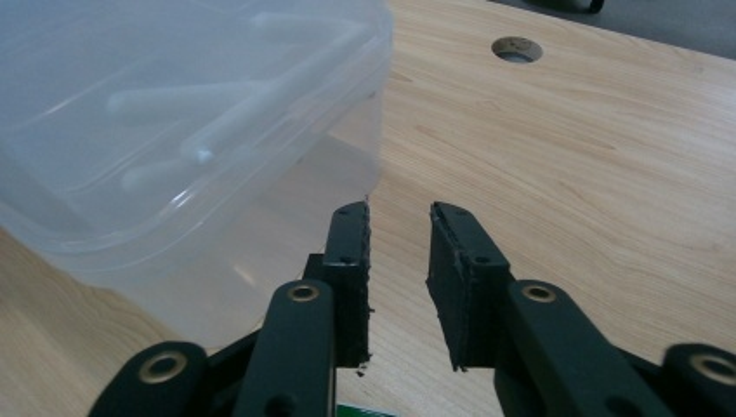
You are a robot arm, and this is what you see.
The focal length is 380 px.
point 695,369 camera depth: 55 mm.
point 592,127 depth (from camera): 302 mm.
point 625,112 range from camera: 312 mm.
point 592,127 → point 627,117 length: 35 mm.
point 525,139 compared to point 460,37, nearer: Point 525,139.
